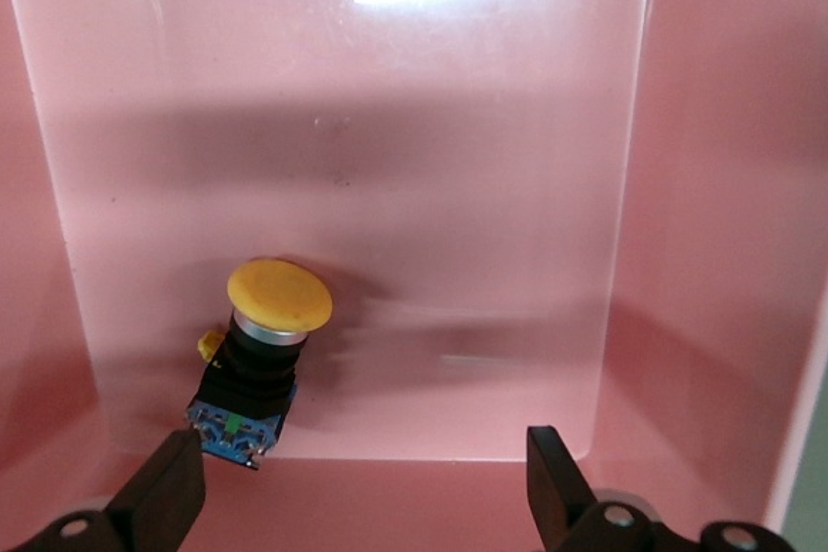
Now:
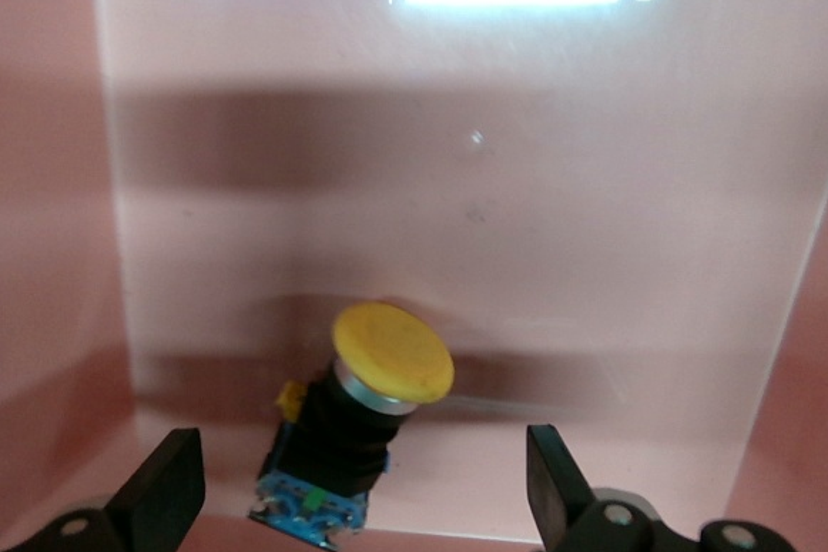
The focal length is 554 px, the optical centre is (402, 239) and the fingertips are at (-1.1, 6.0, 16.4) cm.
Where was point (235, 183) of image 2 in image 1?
[148, 180]
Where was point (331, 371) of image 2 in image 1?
[232, 317]
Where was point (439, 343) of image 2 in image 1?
[320, 284]
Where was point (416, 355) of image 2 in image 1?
[299, 296]
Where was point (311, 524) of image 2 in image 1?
[234, 446]
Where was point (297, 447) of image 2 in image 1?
[211, 380]
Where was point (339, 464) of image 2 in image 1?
[247, 392]
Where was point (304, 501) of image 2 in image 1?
[225, 426]
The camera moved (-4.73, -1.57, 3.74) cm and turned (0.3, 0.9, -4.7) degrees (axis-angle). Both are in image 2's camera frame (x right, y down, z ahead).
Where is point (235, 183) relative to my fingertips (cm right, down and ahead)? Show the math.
Match in image 1: (148, 180)
Lens distortion: small
With the camera's turn undone = (148, 180) rotated by (-0.3, -0.9, 4.7) degrees = (143, 161)
Parallax in x = 143 − 235 = -92 px
Pixels from centre = 143 − 402 = -259 px
Depth = (focal length × move right − pixels from centre × move ahead) ÷ parallax = (554 × (-4.73) − (-259) × 3.74) ÷ (-92) = (-2620.42 − (-968.66)) ÷ (-92) = -1651.76 ÷ (-92) = 18.0 cm
Right of the camera = (x − centre x) × depth ÷ focal length = (235 − 402) × 18.0 ÷ 554 = -5.4 cm
Down from the camera = (y − centre y) × depth ÷ focal length = (183 − 239) × 18.0 ÷ 554 = -1.8 cm
Offset = (right, down, depth) − fingertips = (-5.4, -1.8, 18.0) − (-1.1, 6.0, 16.4) = (-4.3, -7.8, 1.6) cm
Would closing now pinch that exact spot? no
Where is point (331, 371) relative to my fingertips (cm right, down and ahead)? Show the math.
Match in image 1: (232, 317)
Lens distortion: small
With the camera's turn undone = (232, 317) rotated by (-0.3, -0.9, 4.7) degrees = (216, 306)
Parallax in x = 216 − 331 = -115 px
Pixels from centre = 216 − 402 = -186 px
Depth = (focal length × move right − pixels from centre × move ahead) ÷ parallax = (554 × (-4.73) − (-186) × 3.74) ÷ (-115) = (-2620.42 − (-695.64)) ÷ (-115) = -1924.78 ÷ (-115) = 16.7 cm
Right of the camera = (x − centre x) × depth ÷ focal length = (331 − 402) × 16.7 ÷ 554 = -2.1 cm
Down from the camera = (y − centre y) × depth ÷ focal length = (371 − 239) × 16.7 ÷ 554 = 4.0 cm
Offset = (right, down, depth) − fingertips = (-2.1, 4.0, 16.7) − (-1.1, 6.0, 16.4) = (-1.0, -2.0, 0.3) cm
Would closing now pinch that exact spot? no
